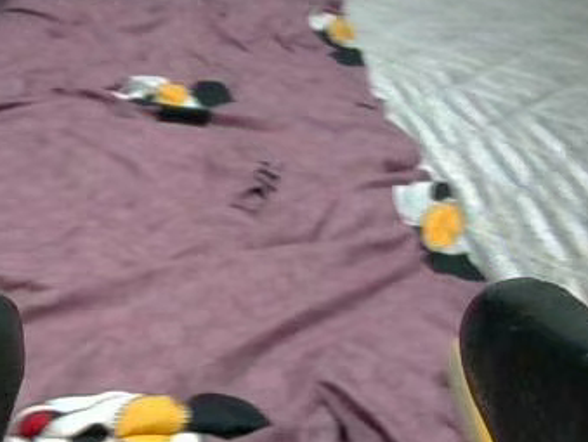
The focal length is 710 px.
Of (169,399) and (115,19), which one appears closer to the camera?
(169,399)

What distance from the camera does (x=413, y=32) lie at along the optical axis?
3.405ft

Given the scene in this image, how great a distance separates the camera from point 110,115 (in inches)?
26.71

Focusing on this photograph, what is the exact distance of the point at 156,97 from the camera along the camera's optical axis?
720mm

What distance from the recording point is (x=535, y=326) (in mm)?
87

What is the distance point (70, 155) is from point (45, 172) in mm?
36

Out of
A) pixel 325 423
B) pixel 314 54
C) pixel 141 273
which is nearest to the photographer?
pixel 325 423

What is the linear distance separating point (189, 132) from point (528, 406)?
0.60m

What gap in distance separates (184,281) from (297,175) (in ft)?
0.59

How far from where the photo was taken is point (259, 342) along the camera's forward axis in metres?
0.42

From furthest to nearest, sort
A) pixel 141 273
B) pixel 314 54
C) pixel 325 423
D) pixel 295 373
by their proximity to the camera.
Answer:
pixel 314 54 → pixel 141 273 → pixel 295 373 → pixel 325 423

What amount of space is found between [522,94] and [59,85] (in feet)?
1.74

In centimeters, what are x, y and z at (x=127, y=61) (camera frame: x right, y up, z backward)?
(-18.7, 17.7, -78.7)

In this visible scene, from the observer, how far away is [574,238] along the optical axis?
61.7 cm

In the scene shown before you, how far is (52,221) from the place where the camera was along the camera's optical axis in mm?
514

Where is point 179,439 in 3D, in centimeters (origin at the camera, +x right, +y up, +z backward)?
(-5.7, -11.0, -34.2)

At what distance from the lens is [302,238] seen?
1.714ft

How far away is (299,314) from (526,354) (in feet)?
1.18

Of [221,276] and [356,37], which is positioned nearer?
[221,276]

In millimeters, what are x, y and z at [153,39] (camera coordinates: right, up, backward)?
(-168, 214, -841)

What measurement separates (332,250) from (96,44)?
0.46m

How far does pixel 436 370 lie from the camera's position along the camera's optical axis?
41.1 cm

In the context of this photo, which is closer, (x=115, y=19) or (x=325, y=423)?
(x=325, y=423)
